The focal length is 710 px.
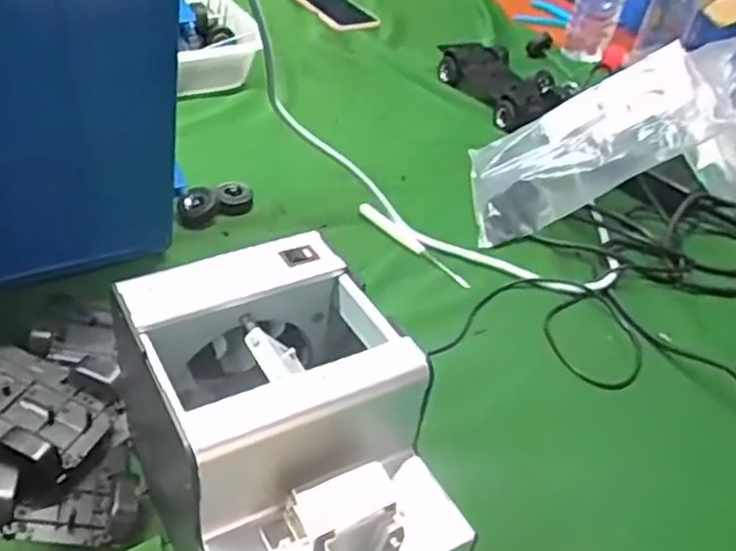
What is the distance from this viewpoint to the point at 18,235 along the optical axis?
490mm

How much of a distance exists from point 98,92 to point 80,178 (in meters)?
0.069

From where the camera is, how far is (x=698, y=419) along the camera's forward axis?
52.7cm

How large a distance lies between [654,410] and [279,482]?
1.000 ft

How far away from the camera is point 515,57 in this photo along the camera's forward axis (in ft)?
3.489

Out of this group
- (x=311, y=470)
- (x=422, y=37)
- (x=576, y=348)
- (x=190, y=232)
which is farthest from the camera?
(x=422, y=37)

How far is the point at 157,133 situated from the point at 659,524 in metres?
0.432

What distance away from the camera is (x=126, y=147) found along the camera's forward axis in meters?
0.489

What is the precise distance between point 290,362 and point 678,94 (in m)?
0.425

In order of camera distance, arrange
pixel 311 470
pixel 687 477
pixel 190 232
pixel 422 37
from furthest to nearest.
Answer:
pixel 422 37
pixel 190 232
pixel 687 477
pixel 311 470

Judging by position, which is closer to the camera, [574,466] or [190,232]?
[574,466]

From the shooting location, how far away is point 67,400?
43.0 centimetres

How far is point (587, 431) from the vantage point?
53.1 centimetres

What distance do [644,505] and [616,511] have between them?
0.062ft

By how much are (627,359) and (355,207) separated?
0.890 ft

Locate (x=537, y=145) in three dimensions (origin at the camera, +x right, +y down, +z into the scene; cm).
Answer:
(16.4, -12.7, 71.5)

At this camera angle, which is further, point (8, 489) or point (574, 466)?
point (574, 466)

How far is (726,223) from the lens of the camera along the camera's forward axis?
0.753 meters

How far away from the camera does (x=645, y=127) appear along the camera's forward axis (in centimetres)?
63.1

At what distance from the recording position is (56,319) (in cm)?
49.2

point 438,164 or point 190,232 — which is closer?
point 190,232

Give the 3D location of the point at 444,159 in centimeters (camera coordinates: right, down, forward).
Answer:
(8.1, -12.6, 78.4)

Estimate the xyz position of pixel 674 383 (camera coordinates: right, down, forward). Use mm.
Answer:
(228, 80, 559)
